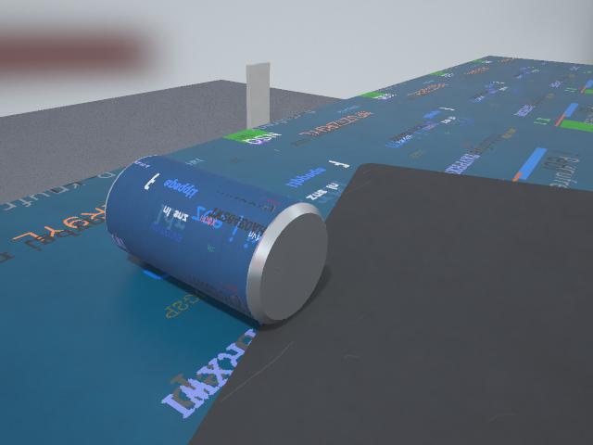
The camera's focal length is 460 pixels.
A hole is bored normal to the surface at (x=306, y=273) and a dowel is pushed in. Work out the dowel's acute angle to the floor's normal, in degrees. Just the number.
90
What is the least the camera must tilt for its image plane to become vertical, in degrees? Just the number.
26
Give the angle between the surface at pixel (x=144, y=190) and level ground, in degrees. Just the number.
42
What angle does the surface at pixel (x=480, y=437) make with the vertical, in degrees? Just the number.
90
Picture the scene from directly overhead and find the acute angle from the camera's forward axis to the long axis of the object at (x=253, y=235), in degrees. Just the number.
54
